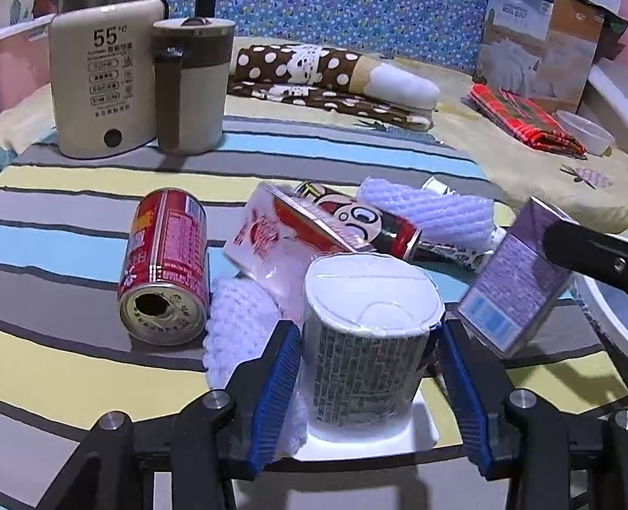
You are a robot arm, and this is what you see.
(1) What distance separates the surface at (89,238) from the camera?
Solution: ~24.7 centimetres.
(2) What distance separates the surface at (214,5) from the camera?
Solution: ~35.4 centimetres.
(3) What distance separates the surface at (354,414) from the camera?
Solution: ~12.0 centimetres.
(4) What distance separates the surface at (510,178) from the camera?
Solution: ~61.3 centimetres.
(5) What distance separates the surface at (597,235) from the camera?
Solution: ~11.1 centimetres.
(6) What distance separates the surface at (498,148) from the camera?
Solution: ~72.5 centimetres.
